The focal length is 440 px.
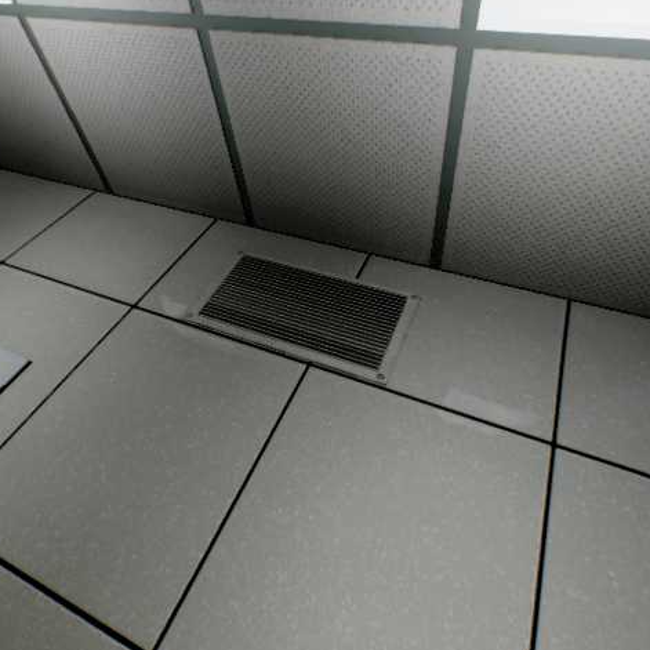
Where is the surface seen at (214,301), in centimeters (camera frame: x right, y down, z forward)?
(-51, -12, 205)

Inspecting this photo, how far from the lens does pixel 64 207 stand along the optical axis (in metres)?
2.67

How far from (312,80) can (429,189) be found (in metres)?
0.62

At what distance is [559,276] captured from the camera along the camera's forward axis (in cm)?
181

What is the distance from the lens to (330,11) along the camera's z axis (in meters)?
1.40

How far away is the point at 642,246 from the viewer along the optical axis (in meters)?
1.57

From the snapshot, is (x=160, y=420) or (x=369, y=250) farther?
(x=369, y=250)

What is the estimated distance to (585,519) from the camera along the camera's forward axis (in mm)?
1370

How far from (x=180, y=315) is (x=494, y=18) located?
1648 millimetres

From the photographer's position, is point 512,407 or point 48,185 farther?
point 48,185

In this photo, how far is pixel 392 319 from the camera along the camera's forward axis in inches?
74.8

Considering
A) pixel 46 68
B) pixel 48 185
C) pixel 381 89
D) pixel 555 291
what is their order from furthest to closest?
pixel 48 185 → pixel 46 68 → pixel 555 291 → pixel 381 89

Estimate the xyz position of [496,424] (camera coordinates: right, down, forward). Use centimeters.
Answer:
(61, 34, 158)

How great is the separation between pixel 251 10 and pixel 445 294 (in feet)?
4.44

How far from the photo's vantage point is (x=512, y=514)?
1.40 meters

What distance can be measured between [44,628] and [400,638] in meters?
1.00

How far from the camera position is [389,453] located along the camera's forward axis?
155 centimetres

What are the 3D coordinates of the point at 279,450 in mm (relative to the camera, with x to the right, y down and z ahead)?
(-159, 434, 1589)

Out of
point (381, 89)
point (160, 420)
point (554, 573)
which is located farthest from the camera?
point (160, 420)

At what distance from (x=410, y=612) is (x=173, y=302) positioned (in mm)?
1539

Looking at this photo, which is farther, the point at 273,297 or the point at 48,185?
the point at 48,185

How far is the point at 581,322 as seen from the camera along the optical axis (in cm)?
182

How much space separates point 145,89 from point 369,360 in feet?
5.21
